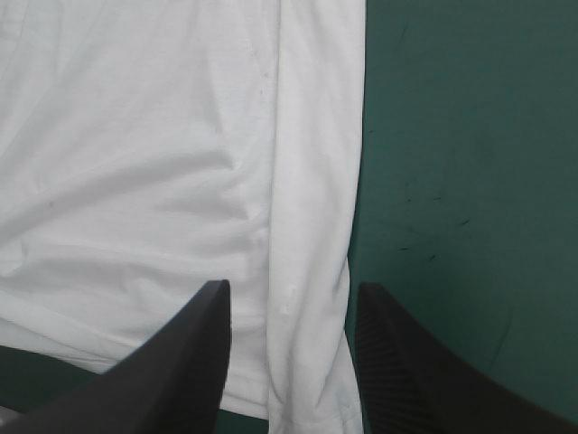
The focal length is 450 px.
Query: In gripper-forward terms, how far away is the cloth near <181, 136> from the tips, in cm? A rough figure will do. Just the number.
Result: 25
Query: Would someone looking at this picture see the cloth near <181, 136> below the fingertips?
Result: no
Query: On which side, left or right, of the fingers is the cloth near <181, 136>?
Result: left
